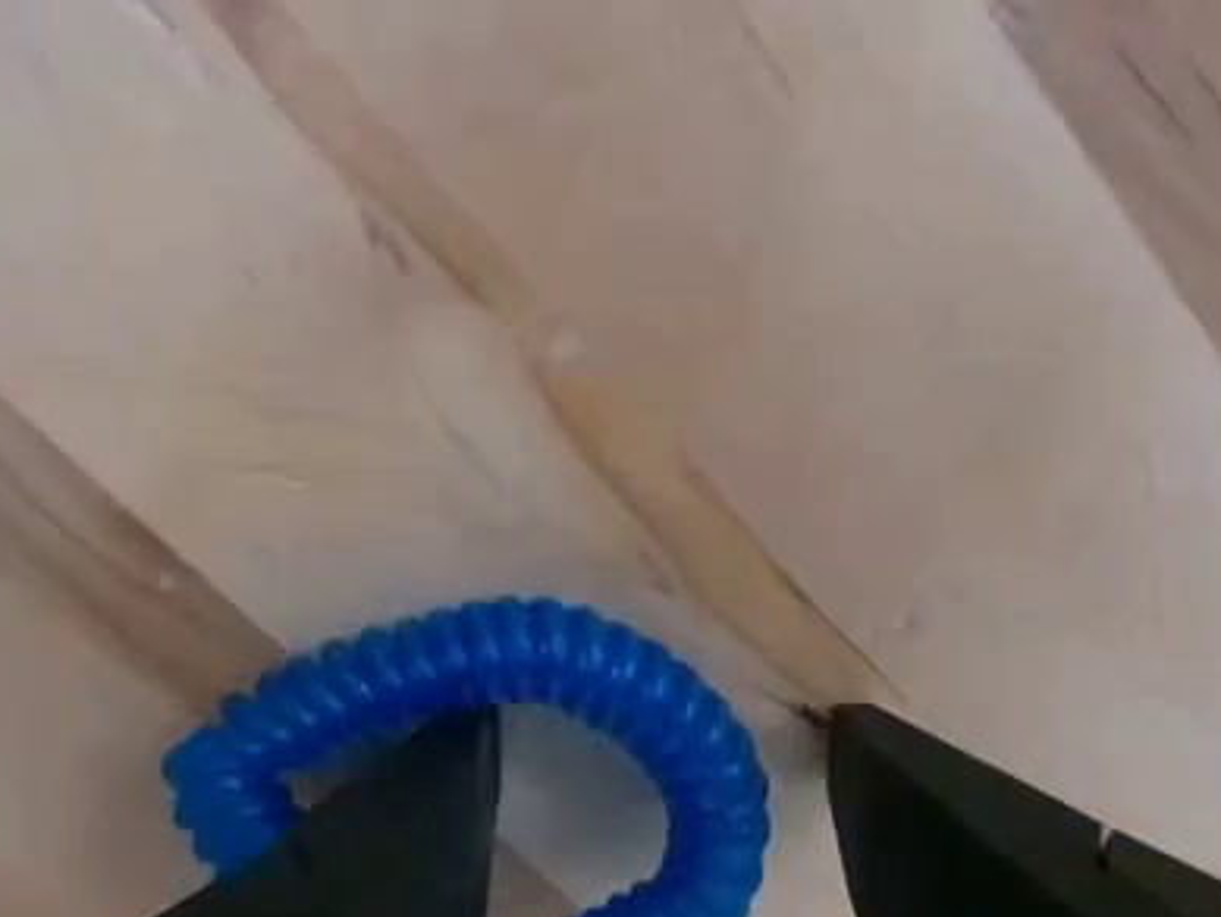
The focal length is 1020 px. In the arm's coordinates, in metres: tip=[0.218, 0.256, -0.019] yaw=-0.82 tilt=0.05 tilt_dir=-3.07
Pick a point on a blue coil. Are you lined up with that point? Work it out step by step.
Blue coil: pixel (510, 648)
Where the gripper would land: (679, 736)
Gap right in the image ≈ -0.016 m
Gap up in the image ≈ 0.018 m
Image right, in the arm's axes = (cos(yaw), sin(yaw)) = (cos(-0.82), sin(-0.82)) = (0.682, -0.731)
Image up, in the arm's axes = (-sin(yaw), cos(yaw)) = (0.731, 0.682)
Move = gap right · image right + gap up · image up = -0.016 · (0.682, -0.731) + 0.018 · (0.731, 0.682) = (0.002, 0.024) m
Target = tip + move = (0.218, 0.256) + (0.002, 0.024) = (0.220, 0.280) m
Distance to move = √(0.002² + 0.024²) = 0.024 m
Lined up (within 0.02 m)? 0.024 ≥ 0.02, so no
